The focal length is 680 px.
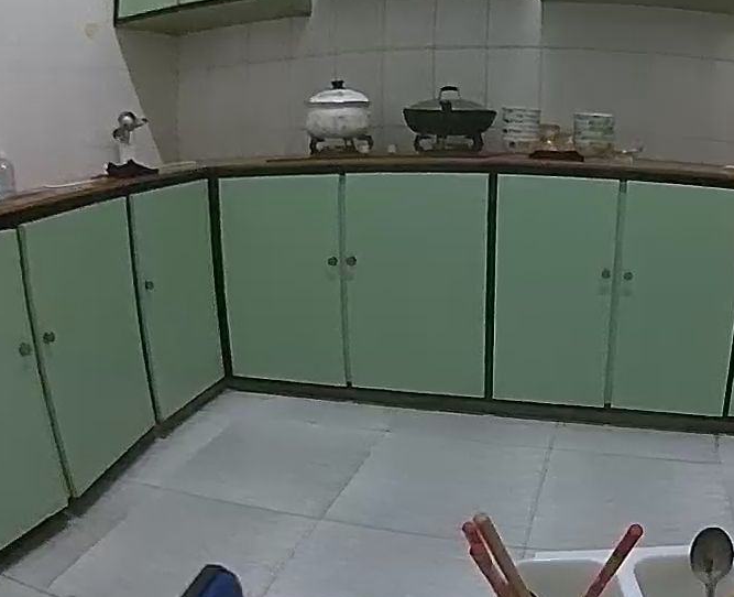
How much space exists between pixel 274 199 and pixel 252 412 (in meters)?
0.697

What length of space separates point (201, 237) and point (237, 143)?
0.714 meters

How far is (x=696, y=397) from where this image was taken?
5.996 feet

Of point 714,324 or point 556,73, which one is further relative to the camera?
point 556,73

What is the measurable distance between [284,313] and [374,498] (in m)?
0.814

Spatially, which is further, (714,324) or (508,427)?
(508,427)

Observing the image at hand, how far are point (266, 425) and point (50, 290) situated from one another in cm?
85.5

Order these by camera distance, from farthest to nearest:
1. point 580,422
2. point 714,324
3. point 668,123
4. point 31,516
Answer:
point 668,123 > point 580,422 > point 714,324 > point 31,516

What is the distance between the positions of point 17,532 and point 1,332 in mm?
474

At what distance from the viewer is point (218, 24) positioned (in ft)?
8.518

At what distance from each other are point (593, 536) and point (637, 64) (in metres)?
1.629

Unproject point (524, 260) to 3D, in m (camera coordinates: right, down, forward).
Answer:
(0.454, -0.113, 1.927)

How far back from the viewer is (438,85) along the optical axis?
242.1 centimetres

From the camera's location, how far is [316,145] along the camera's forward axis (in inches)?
91.60

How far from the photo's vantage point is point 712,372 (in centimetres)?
179.0

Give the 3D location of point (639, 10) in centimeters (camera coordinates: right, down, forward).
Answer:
(90.6, -104.9, 210.0)

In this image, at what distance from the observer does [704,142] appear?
2.121 metres

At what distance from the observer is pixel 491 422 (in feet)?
6.693

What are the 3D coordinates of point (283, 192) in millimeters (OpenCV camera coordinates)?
(-276, -341, 2157)

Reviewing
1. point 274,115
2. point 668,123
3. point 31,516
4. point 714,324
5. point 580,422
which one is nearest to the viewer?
point 31,516

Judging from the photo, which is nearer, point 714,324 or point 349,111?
point 714,324

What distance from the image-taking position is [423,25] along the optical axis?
94.39 inches

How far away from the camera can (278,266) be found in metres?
2.229
